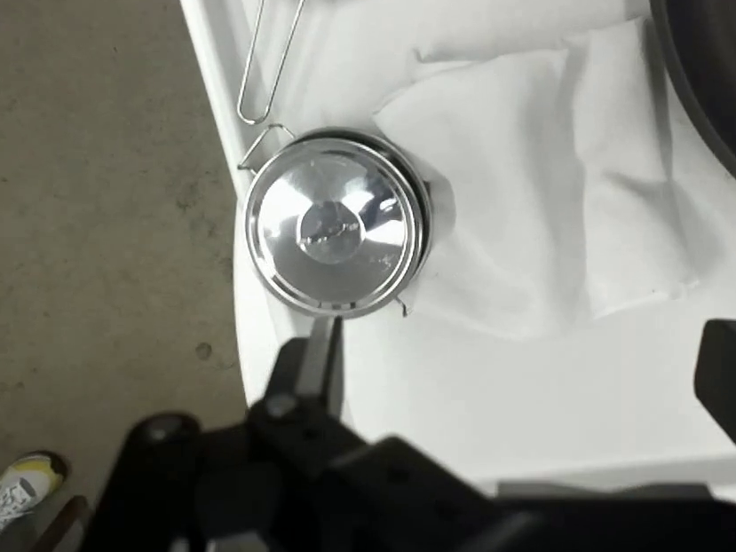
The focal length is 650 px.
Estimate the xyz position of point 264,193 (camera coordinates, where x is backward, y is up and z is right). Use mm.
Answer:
(-371, 47, -59)

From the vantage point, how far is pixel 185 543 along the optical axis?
3.51 inches

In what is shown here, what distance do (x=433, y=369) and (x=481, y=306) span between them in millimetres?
54

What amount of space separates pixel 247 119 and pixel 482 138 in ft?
0.441

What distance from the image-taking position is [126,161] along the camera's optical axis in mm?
1265

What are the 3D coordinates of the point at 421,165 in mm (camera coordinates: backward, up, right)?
(-364, 62, 30)

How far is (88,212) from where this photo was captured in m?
1.319

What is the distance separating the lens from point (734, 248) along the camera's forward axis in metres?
0.353

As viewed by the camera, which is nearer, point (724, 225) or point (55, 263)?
point (724, 225)

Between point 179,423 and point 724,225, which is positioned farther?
point 724,225

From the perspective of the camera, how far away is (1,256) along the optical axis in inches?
55.09

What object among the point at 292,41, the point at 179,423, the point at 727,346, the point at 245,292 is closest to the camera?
the point at 179,423

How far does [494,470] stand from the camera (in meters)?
0.427

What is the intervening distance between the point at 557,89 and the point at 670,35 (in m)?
0.070

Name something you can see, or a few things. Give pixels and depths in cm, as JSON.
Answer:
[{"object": "white cloth", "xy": [526, 186], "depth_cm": 36.4}]

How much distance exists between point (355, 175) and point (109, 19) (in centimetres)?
102.7

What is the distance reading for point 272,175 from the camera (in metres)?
0.367

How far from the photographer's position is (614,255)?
1.209 ft
